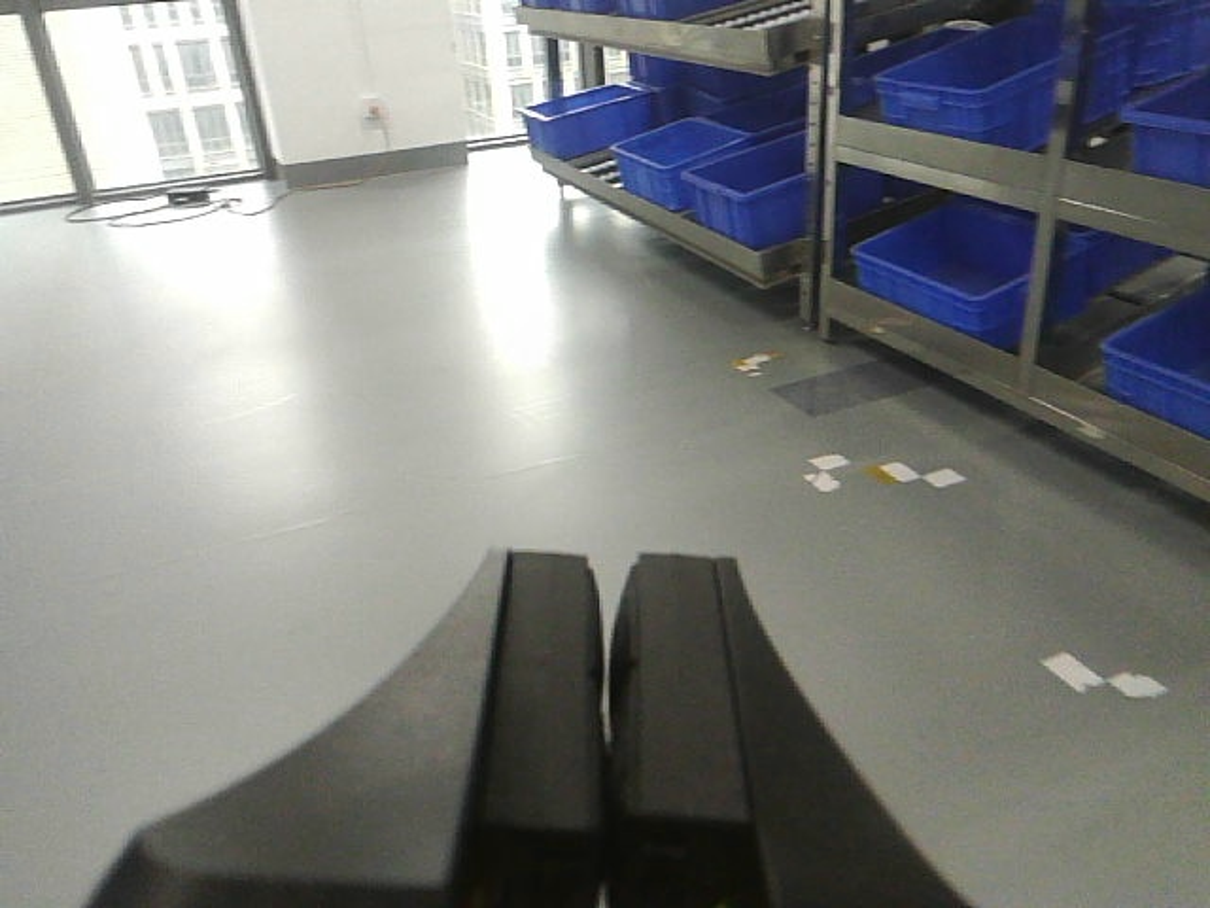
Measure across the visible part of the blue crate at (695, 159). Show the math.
Real size: about 39.2 cm
Edges: (625, 185), (749, 139)
Size in the image = sqrt((749 - 625)^2 + (185 - 139)^2) = 132 px
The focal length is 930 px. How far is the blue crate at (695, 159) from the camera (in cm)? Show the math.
Depth = focal length * real size / size in the image = 930 * 39.2 / 132 = 276.2 cm
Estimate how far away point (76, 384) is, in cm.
243.1
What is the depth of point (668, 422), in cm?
204.5
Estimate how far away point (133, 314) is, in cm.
286.4
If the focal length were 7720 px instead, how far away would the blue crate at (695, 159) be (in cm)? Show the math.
Depth = focal length * real size / size in the image = 7720 * 39.2 / 132 = 2292.6 cm
